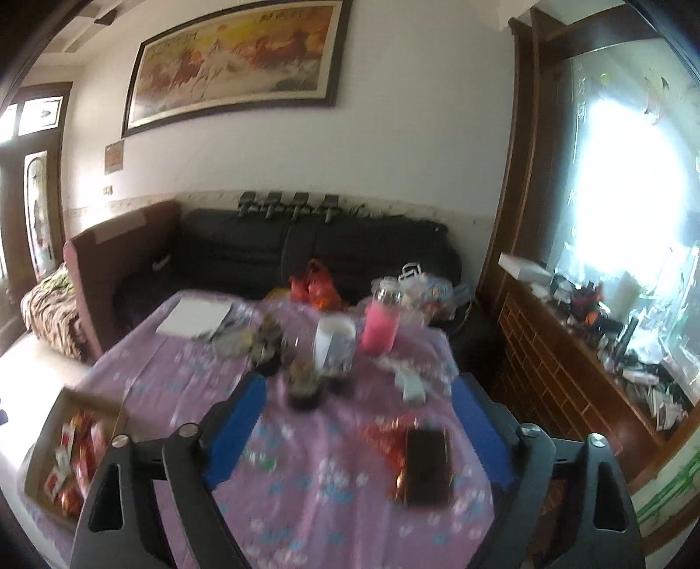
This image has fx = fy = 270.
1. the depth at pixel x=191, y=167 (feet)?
4.9 feet
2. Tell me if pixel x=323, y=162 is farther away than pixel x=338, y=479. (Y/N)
Y
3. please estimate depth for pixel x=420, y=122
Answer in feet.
4.5 feet
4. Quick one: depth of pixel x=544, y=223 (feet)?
3.7 feet
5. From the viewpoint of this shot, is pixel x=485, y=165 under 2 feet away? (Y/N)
N
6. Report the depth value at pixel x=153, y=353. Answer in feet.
1.7 feet
